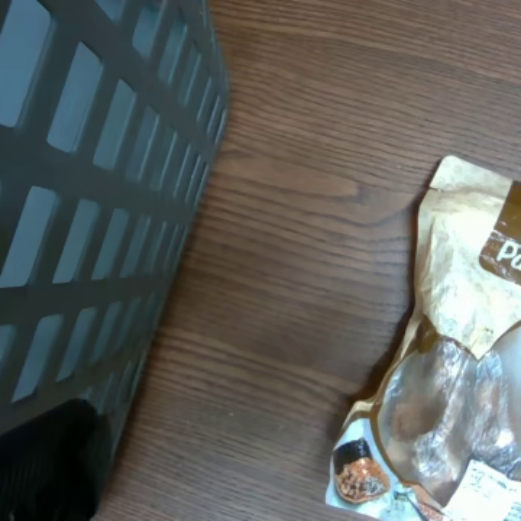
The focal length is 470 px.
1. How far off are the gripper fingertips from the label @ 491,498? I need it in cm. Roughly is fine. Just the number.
22
